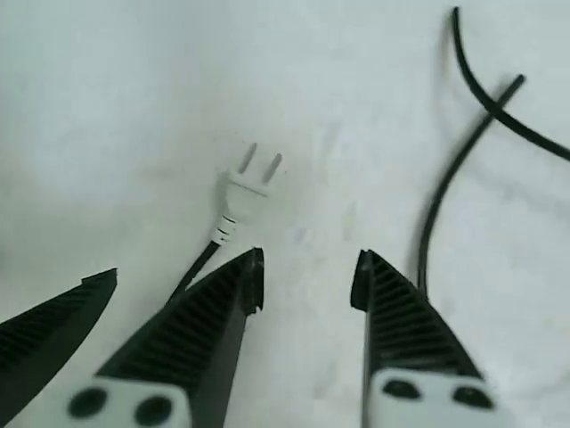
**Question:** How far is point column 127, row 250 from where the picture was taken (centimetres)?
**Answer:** 20.2 centimetres

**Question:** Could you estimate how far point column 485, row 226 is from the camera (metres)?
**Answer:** 0.174 metres

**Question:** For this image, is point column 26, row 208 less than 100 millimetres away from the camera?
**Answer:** no

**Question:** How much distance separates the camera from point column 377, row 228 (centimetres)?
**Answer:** 18.2 centimetres

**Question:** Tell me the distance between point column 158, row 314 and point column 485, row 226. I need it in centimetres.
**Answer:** 13.9 centimetres

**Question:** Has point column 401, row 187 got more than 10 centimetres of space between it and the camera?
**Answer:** yes

